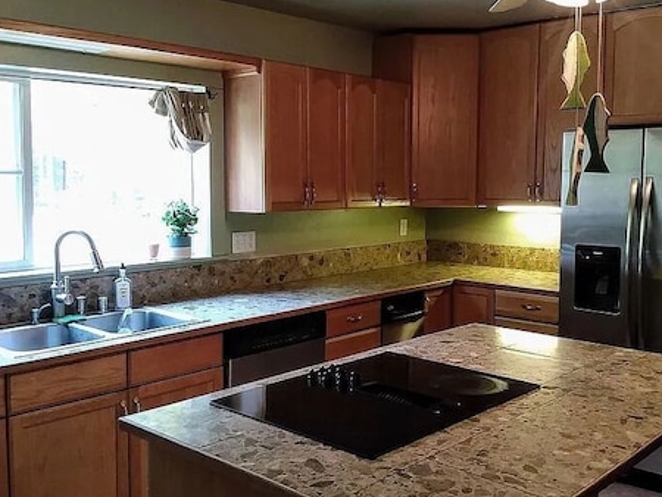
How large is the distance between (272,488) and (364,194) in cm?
283

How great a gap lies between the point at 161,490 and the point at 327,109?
2464 millimetres

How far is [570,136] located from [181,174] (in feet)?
6.46

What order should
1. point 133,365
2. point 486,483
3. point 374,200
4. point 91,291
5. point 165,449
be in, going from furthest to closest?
point 374,200
point 91,291
point 133,365
point 165,449
point 486,483

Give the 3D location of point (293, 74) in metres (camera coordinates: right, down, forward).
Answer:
(-0.19, -0.87, 3.66)

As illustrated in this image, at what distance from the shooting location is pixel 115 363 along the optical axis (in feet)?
8.80

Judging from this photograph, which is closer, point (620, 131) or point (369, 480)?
point (369, 480)

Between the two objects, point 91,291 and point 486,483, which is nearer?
point 486,483

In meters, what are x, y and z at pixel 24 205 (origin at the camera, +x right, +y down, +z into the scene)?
(-1.32, -0.19, 3.15)

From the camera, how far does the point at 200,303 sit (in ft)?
11.3

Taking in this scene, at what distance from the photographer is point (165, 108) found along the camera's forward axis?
349 centimetres

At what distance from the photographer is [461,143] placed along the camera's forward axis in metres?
4.34

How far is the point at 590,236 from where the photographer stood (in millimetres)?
3586

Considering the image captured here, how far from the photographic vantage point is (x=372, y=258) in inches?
183

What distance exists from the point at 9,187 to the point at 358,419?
210cm

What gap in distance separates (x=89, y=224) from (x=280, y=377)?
5.43 ft

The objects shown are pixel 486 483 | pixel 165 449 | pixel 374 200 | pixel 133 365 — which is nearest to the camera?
pixel 486 483

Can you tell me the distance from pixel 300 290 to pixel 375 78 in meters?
1.33

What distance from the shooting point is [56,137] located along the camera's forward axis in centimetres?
326

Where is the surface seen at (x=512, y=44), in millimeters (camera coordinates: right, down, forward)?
(1034, -1160, 4152)

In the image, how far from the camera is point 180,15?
3.41 meters

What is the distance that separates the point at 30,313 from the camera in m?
3.03

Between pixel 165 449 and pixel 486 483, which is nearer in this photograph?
pixel 486 483
